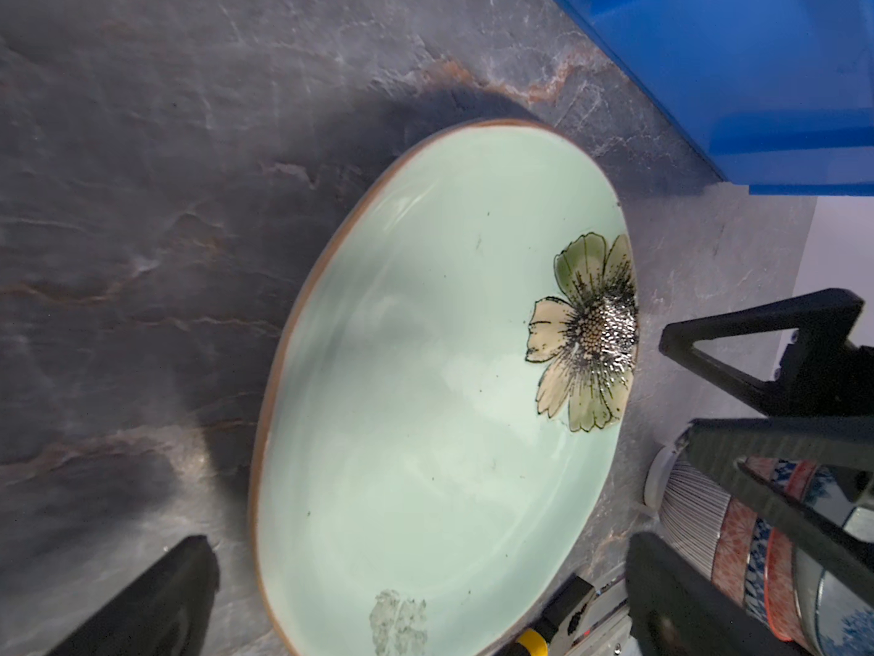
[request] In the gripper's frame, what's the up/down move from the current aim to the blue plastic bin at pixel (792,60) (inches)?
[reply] Up: 3.9 inches
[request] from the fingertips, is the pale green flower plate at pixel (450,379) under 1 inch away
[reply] No
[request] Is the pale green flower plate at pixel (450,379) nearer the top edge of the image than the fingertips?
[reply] Yes
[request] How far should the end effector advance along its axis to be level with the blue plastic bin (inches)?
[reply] 4.8 inches
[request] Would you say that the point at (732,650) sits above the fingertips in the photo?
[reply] No
